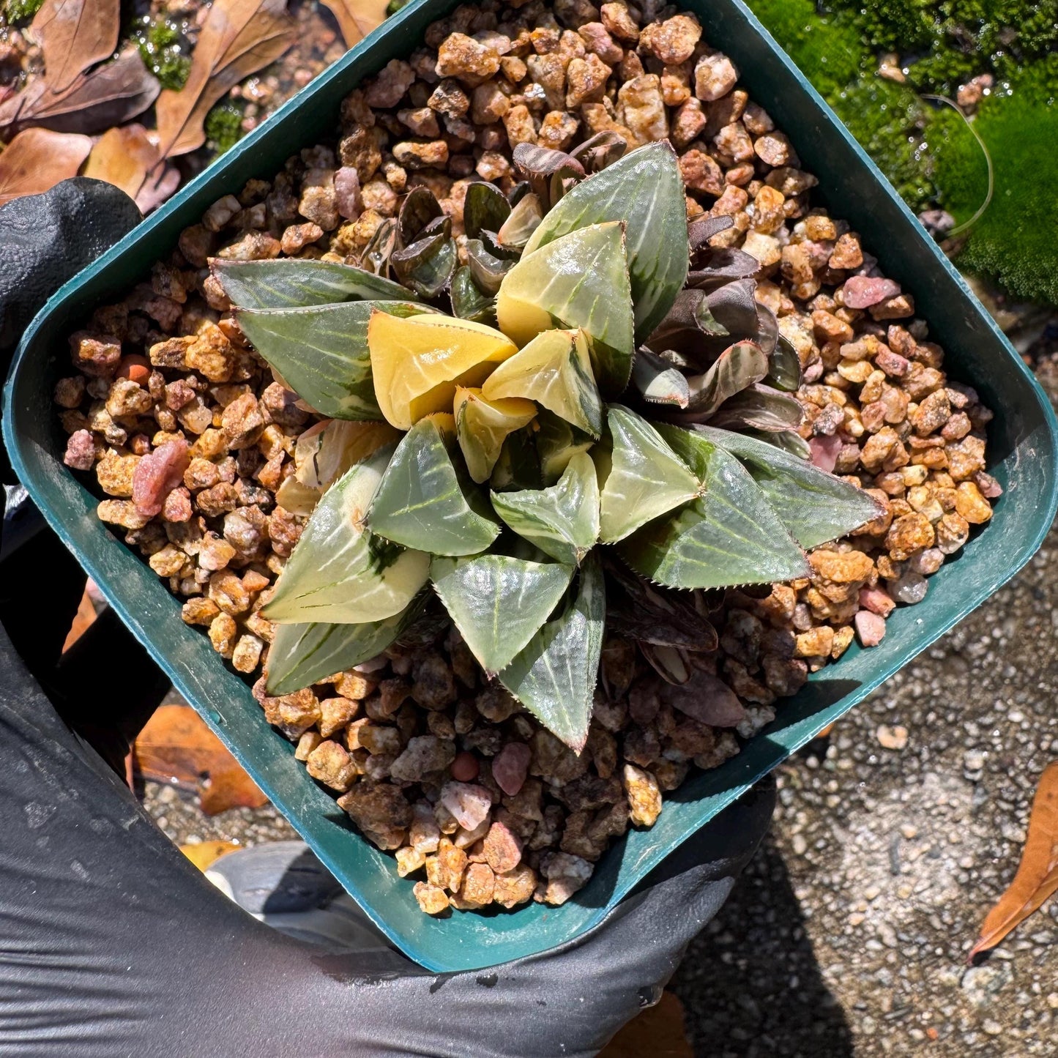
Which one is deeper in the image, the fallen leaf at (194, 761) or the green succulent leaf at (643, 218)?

The fallen leaf is more distant.

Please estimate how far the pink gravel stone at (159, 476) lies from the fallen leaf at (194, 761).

Straight line: 3.7 inches.

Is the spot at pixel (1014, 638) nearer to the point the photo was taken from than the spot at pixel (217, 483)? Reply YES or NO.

NO

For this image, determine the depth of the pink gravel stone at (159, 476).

About 7.4 inches from the camera.

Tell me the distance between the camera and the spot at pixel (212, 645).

That's 7.5 inches.

